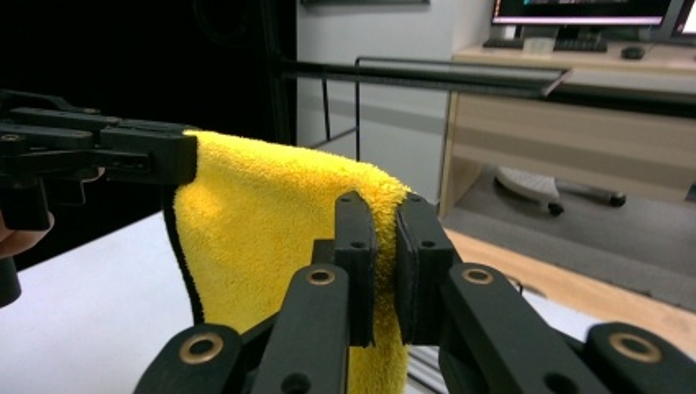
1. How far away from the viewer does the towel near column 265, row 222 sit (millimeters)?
162
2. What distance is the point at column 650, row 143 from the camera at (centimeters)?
114.0
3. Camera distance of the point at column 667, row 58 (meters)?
1.138
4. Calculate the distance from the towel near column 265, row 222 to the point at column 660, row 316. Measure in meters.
0.492
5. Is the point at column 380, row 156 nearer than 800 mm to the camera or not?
no
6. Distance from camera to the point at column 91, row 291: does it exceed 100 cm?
no
